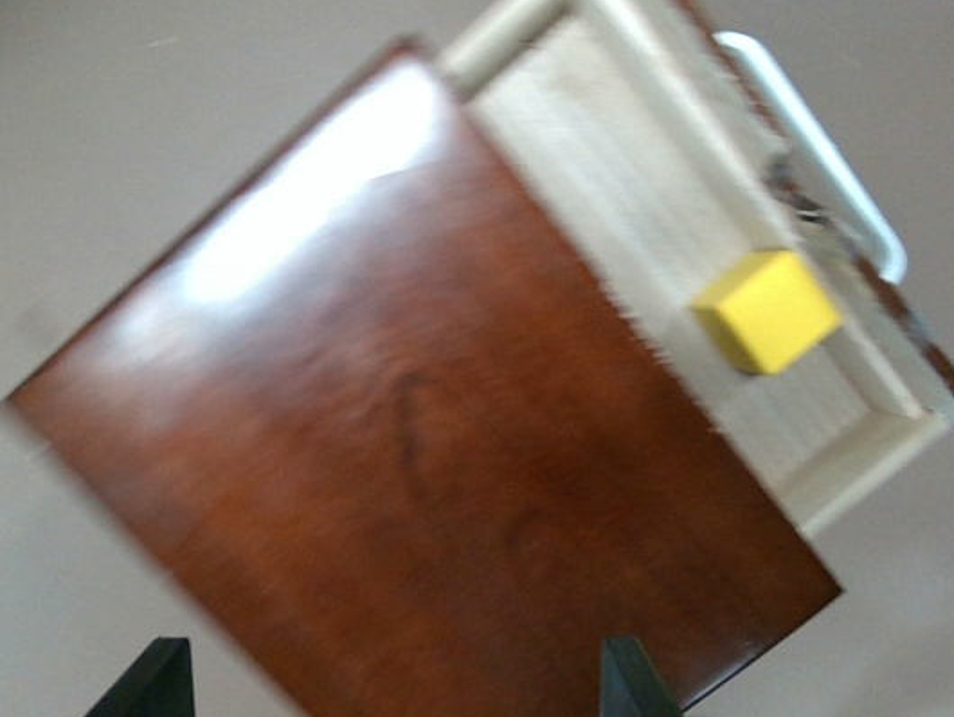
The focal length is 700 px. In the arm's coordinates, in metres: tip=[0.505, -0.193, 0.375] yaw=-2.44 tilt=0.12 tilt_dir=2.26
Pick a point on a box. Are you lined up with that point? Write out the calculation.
Box: at (432, 485)
Going straight down, the gripper lands at: (416, 456)
Offset right in the picture ≈ 0.008 m
Offset up in the picture ≈ -0.014 m
Picture right, in the arm's axes = (cos(yaw), sin(yaw)) = (cos(-2.44), sin(-2.44)) = (-0.764, -0.645)
Picture up, in the arm's axes = (-sin(yaw), cos(yaw)) = (0.645, -0.764)
Move = offset right * picture right + offset up * picture up = 0.008 * (-0.764, -0.645) + (-0.014) * (0.645, -0.764) = (-0.015, 0.006) m
Goal = tip + move = (0.505, -0.193) + (-0.015, 0.006) = (0.490, -0.187) m
Length of the move = sqrt((-0.015)^2 + 0.006^2) = 0.016 m
Lined up (within 0.02 m)? 0.016 < 0.02, so yes
